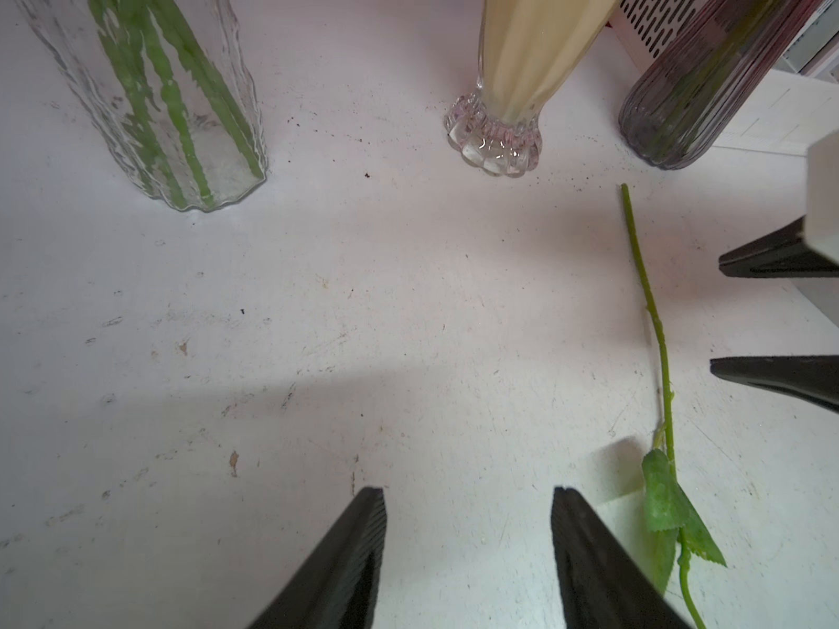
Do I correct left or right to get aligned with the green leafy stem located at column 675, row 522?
right
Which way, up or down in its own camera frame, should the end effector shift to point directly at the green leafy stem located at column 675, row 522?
down
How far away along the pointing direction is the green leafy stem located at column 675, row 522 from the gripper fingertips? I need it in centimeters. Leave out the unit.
5.7
